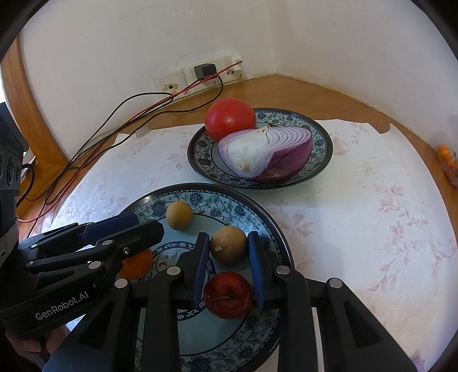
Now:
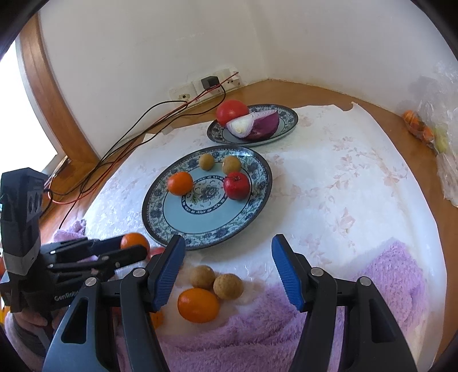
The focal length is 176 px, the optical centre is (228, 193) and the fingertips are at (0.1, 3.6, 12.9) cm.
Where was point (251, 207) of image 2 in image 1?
[250, 333]
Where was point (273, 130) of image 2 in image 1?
[299, 167]
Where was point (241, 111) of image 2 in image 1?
[244, 119]
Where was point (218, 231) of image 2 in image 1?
[193, 359]
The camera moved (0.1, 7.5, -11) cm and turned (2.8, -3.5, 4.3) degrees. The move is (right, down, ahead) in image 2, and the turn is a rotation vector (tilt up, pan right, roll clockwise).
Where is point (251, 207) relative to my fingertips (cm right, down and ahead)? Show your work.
In image 1: (250, 333)
Lens distortion: too large to triangulate
Estimated depth: about 18.9 cm
Right of the camera = (x - centre x) * depth / focal length = (251 - 228) * 18.9 / 176 = 2.5 cm
Down from the camera = (y - centre y) * depth / focal length = (207 - 193) * 18.9 / 176 = 1.5 cm
Offset = (right, down, depth) - fingertips = (2.5, 1.5, 18.9) - (0.1, 3.6, 12.9) = (2.4, -2.1, 6.0) cm
If I closed now, would that point be between the fingertips? no
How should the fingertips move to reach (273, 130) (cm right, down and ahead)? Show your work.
In image 1: (299, 167)
Lens distortion: too large to triangulate
Estimated depth: about 24.5 cm
Right of the camera: about 6.7 cm
Down from the camera: about -9.5 cm
Offset = (right, down, depth) - fingertips = (6.7, -9.5, 24.5) - (0.1, 3.6, 12.9) = (6.6, -13.1, 11.6) cm
If I closed now, would that point be between the fingertips? no
